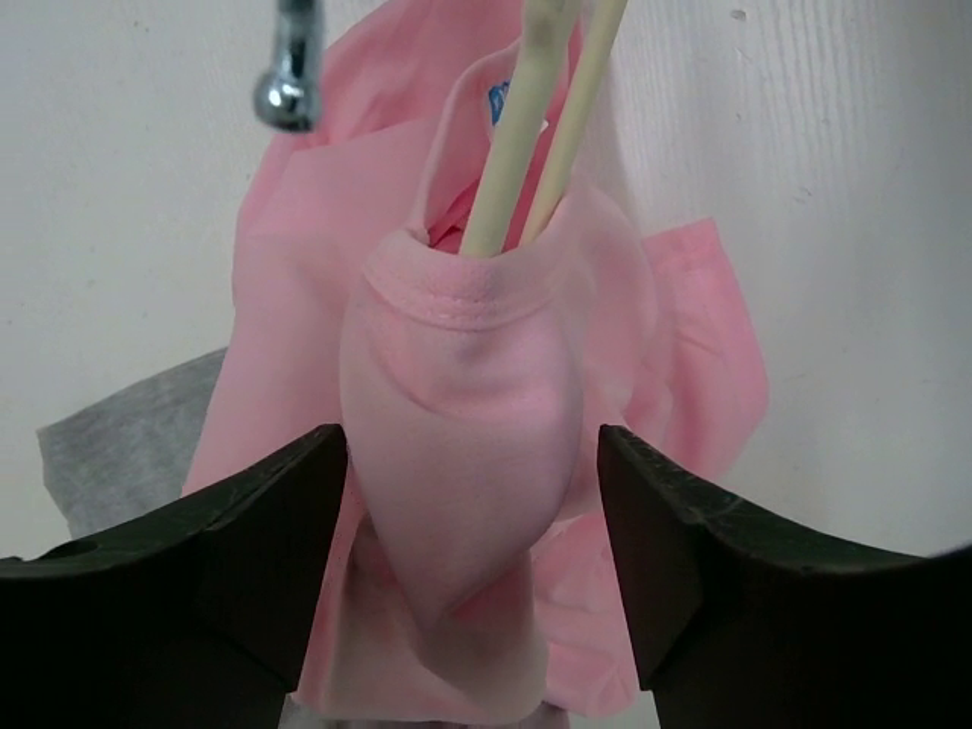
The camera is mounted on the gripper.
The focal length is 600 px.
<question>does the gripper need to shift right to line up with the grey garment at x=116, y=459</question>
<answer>No</answer>
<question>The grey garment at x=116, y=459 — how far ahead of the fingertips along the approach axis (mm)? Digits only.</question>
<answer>109</answer>
